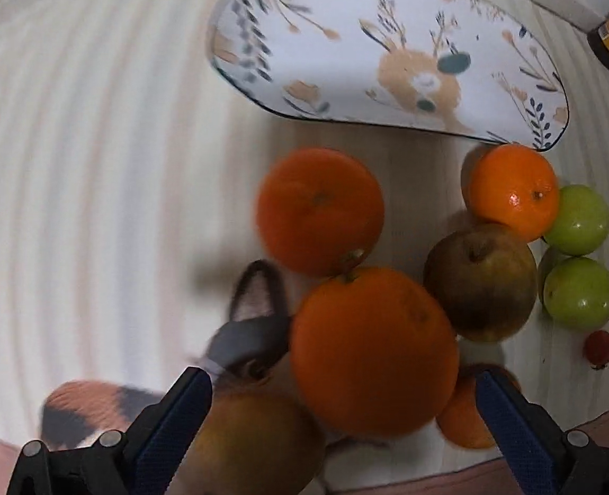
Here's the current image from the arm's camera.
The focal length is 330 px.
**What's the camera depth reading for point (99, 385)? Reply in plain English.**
Seen from the camera, point (99, 385) lies at a depth of 17.3 centimetres.

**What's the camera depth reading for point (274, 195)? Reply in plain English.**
Seen from the camera, point (274, 195) lies at a depth of 14.6 centimetres.

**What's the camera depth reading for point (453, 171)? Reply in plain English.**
Seen from the camera, point (453, 171) lies at a depth of 20.4 centimetres.

